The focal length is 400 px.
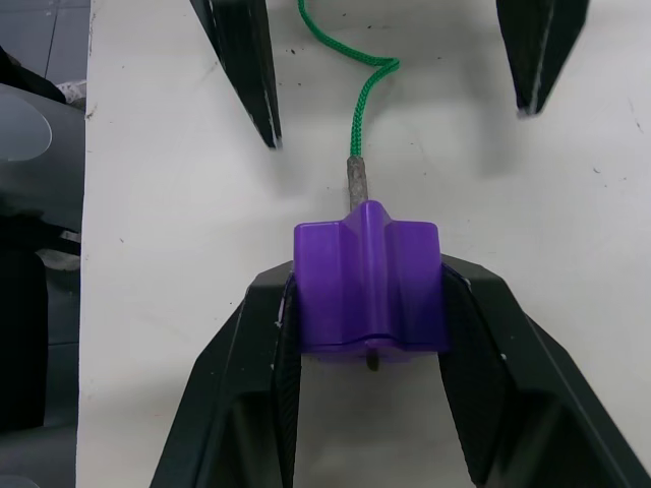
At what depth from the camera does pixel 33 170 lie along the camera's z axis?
0.882 ft

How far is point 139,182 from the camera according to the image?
11.8 centimetres

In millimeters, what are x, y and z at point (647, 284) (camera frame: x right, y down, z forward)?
(89, 12, 107)

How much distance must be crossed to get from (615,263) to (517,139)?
45 mm

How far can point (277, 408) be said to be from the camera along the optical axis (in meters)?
0.062

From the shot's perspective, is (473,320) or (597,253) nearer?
(473,320)

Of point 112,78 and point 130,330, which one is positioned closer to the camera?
point 130,330

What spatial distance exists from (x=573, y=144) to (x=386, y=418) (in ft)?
0.326

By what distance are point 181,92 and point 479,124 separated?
9.6cm

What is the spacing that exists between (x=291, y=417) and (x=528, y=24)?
4.06 inches

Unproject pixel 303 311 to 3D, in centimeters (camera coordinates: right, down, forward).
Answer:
(-0.4, 1.5, 8.2)

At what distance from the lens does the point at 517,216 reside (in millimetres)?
114

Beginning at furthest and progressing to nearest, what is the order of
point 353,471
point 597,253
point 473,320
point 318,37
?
point 318,37, point 597,253, point 353,471, point 473,320

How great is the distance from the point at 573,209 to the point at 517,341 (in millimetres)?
70

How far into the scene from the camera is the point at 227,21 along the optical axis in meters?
0.086

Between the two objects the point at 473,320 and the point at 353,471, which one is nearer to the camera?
the point at 473,320

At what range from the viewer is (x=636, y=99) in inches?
5.00

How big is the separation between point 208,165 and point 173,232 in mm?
23

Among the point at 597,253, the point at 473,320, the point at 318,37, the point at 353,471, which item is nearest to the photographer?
the point at 473,320

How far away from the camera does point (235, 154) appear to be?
121 mm

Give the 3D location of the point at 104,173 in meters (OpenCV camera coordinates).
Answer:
(-0.067, -0.020, 0.120)

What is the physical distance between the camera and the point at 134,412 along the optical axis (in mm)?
98

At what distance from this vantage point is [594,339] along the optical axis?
102mm
